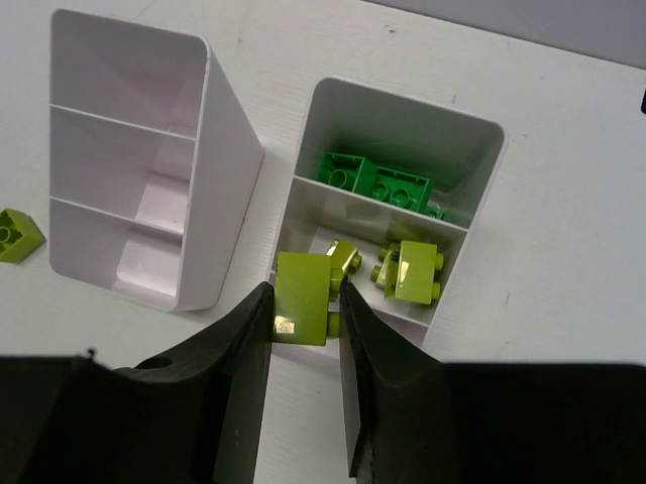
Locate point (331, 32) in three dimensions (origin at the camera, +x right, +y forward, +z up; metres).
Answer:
(0.007, 0.341, 0.187)

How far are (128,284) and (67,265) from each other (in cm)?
5.7

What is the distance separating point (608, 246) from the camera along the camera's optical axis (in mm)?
295

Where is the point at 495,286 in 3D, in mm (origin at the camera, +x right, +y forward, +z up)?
(130, 297, -29)

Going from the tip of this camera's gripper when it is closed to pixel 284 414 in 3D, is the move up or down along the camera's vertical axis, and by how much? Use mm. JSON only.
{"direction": "down", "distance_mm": 109}

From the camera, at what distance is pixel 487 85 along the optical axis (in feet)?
1.056

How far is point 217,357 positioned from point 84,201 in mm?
240

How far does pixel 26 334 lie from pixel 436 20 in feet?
1.426

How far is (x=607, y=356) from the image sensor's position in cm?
28.3

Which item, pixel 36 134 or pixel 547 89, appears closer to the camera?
pixel 547 89

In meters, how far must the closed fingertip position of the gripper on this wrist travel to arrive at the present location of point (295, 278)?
0.012

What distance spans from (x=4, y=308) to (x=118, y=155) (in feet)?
0.573

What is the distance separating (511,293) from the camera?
0.296m

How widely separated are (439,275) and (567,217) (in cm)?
15.4

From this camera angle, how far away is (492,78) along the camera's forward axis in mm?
322

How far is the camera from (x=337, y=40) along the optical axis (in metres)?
0.340

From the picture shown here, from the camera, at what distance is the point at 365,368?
2.93 inches

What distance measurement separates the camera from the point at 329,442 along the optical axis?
0.291 metres

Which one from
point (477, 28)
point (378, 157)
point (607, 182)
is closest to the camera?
point (378, 157)

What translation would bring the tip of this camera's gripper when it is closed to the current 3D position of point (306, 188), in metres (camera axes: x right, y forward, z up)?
(-0.003, 0.062, 0.049)

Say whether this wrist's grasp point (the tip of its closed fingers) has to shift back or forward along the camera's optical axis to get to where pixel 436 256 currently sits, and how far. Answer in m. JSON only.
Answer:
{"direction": "forward", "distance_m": 0.061}

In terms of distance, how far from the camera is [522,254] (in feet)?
0.982

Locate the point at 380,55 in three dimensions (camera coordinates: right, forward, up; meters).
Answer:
(0.048, 0.334, 0.163)

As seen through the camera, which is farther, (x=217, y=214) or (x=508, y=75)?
(x=508, y=75)

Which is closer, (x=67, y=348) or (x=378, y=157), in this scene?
(x=378, y=157)

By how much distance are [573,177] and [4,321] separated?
47.7 cm

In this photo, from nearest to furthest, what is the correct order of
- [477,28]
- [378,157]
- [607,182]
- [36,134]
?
[378,157]
[607,182]
[477,28]
[36,134]
